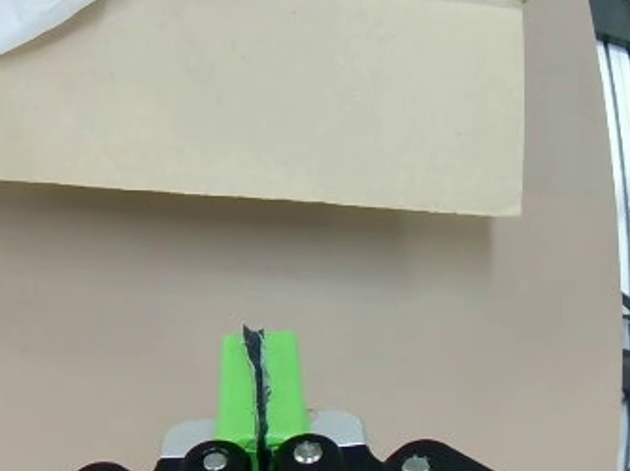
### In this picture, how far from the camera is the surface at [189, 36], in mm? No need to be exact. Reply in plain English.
As far as I can tell, the surface at [189, 36] is 370 mm from the camera.

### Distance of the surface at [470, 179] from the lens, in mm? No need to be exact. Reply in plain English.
The distance between the camera and the surface at [470, 179] comes out to 382 mm.

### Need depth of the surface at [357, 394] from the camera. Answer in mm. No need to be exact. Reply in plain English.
The surface at [357, 394] is at a depth of 424 mm.

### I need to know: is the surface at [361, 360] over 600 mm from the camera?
no

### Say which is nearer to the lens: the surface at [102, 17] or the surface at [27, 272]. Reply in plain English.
In the comparison between the surface at [102, 17] and the surface at [27, 272], the closer to the camera is the surface at [102, 17].

